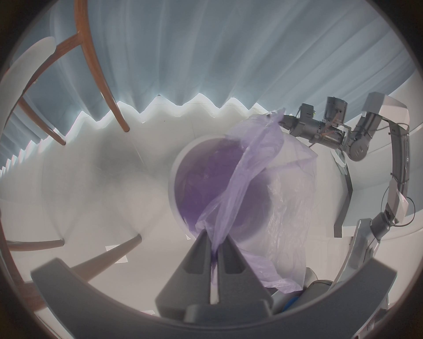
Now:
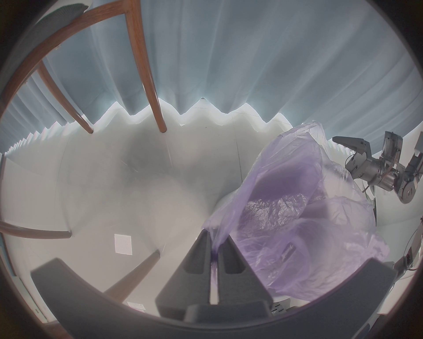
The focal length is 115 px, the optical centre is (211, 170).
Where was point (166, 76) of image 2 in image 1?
[122, 82]
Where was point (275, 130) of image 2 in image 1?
[231, 114]
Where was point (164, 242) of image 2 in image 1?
[143, 226]
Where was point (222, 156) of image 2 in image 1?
[181, 143]
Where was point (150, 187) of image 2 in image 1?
[123, 181]
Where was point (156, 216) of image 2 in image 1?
[133, 205]
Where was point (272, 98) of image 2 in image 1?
[221, 85]
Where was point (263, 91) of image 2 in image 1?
[212, 80]
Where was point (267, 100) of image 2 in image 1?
[217, 88]
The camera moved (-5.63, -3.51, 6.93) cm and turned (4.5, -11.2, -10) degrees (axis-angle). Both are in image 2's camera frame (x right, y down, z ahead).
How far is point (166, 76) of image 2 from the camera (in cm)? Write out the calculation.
In image 1: (122, 82)
Lens distortion: too large to triangulate
Depth by eye ≈ 30.1 cm
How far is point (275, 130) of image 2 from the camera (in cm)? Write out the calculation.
In image 1: (231, 114)
Lens distortion: too large to triangulate
Depth by eye ≈ 56.7 cm
